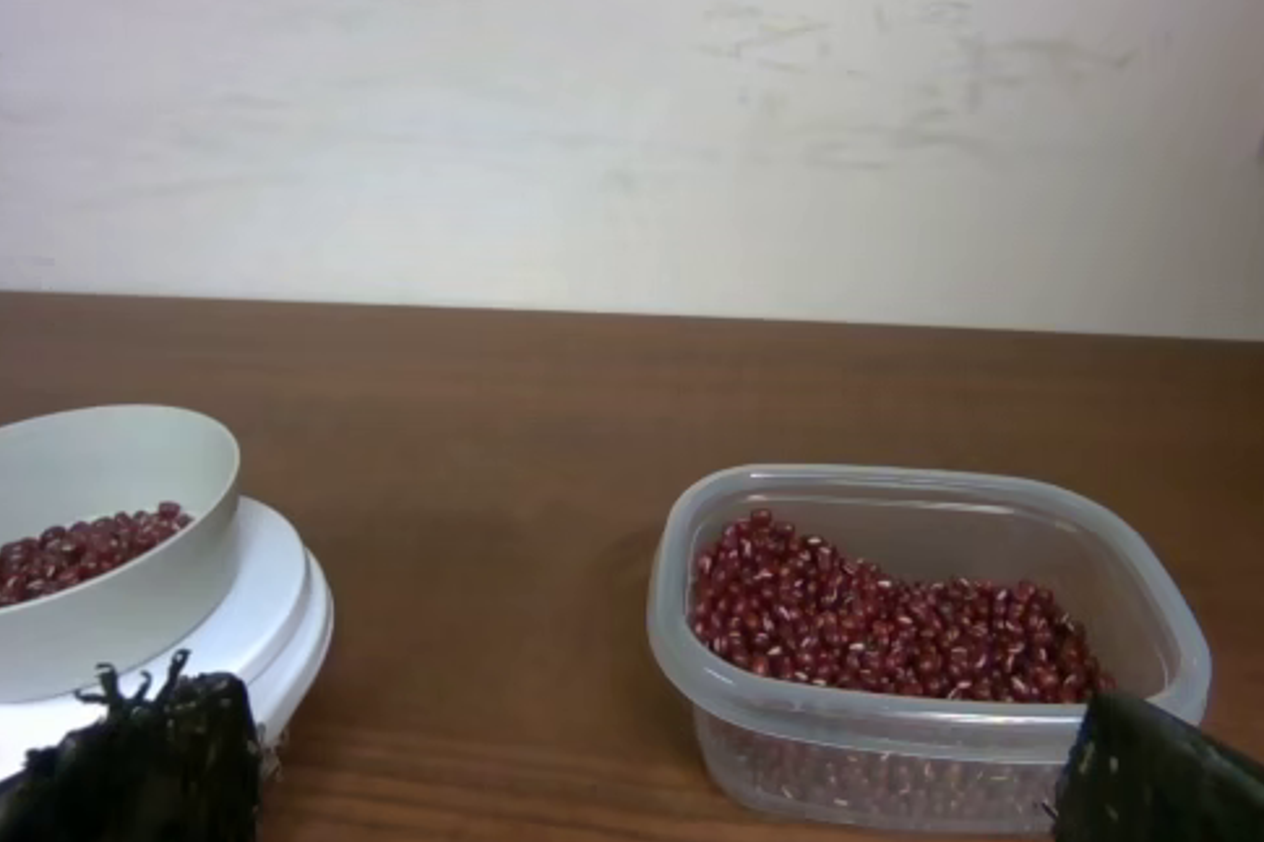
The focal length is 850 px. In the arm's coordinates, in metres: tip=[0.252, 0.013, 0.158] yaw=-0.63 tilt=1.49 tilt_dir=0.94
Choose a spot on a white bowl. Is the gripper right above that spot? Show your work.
White bowl: pixel (82, 465)
Going straight down, the gripper lands: below the image
Gap right in the image ≈ -0.231 m
Gap up in the image ≈ 0.208 m
Image right, in the arm's axes = (cos(yaw), sin(yaw)) = (cos(-0.63), sin(-0.63)) = (0.808, -0.589)
Image up, in the arm's axes = (-sin(yaw), cos(yaw)) = (0.589, 0.808)
Move = gap right × image right + gap up × image up = -0.231 × (0.808, -0.589) + 0.208 × (0.589, 0.808) = (-0.064, 0.304) m
Target = tip + move = (0.252, 0.013) + (-0.064, 0.304) = (0.188, 0.317) m
Length of the move = √((-0.064)² + 0.304²) = 0.311 m
Lined up (within 0.02 m)? 0.311 ≥ 0.02, so no
